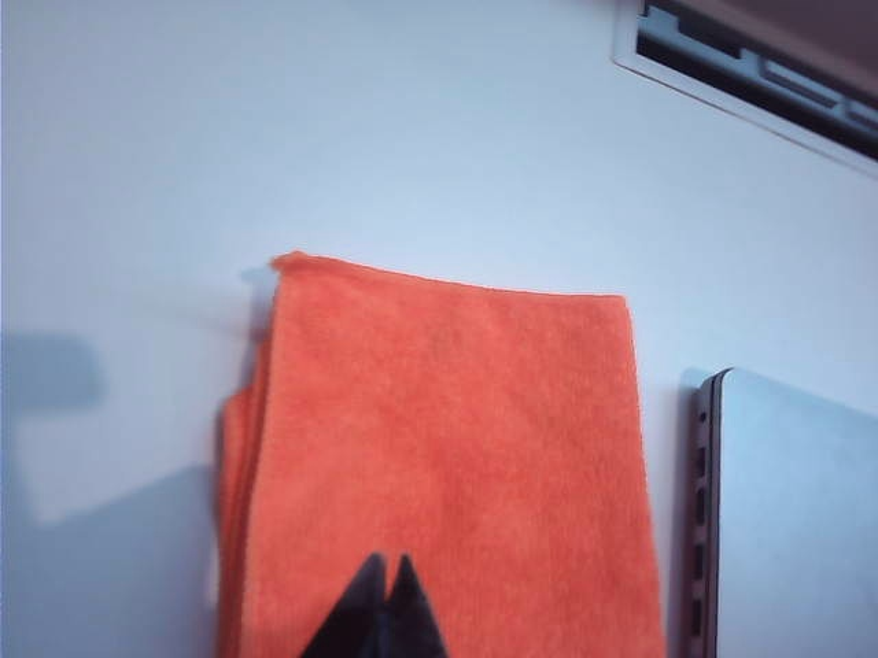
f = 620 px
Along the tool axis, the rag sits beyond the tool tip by 117 millimetres.
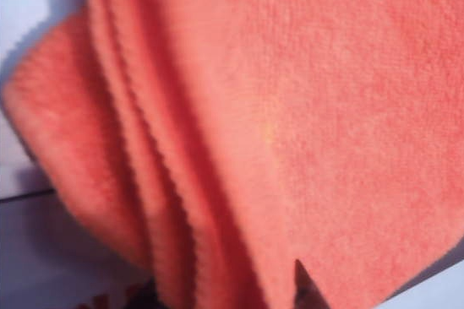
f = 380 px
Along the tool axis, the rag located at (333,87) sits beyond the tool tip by 60 millimetres.
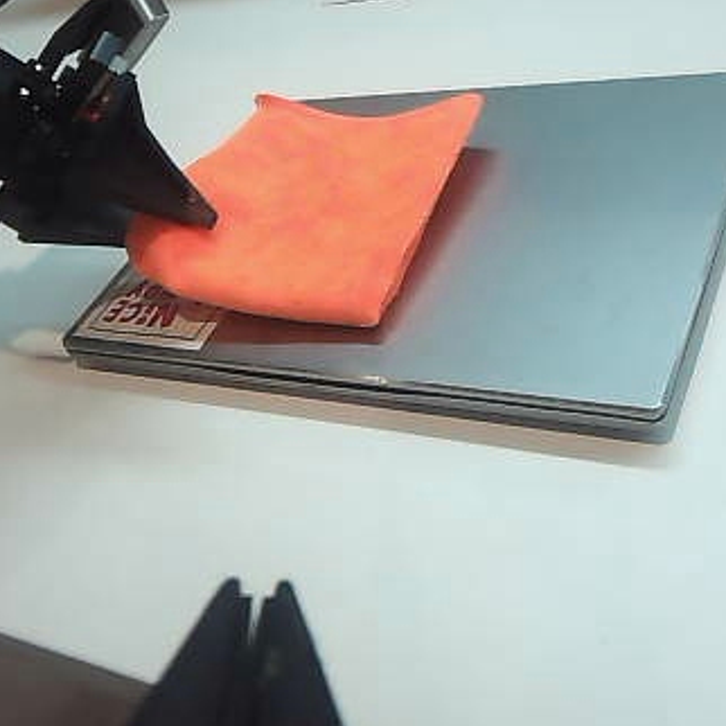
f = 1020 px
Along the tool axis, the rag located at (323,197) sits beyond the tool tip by 405 millimetres.
